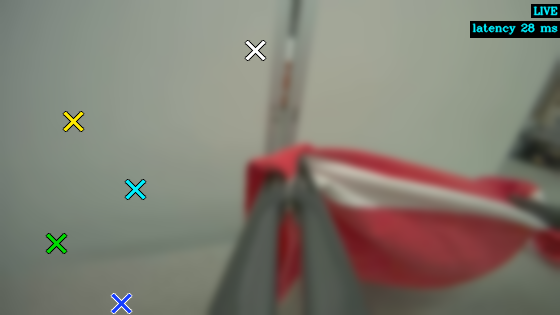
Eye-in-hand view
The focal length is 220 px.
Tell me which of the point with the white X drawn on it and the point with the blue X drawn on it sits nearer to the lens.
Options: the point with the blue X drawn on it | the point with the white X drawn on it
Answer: the point with the blue X drawn on it
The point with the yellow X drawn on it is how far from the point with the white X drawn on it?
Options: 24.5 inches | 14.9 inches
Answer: 14.9 inches
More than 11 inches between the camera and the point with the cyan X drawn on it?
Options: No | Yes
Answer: Yes
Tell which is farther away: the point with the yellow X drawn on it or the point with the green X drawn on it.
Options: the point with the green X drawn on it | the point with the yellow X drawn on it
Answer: the point with the green X drawn on it
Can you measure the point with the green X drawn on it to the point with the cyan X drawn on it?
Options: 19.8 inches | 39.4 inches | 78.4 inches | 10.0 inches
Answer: 10.0 inches
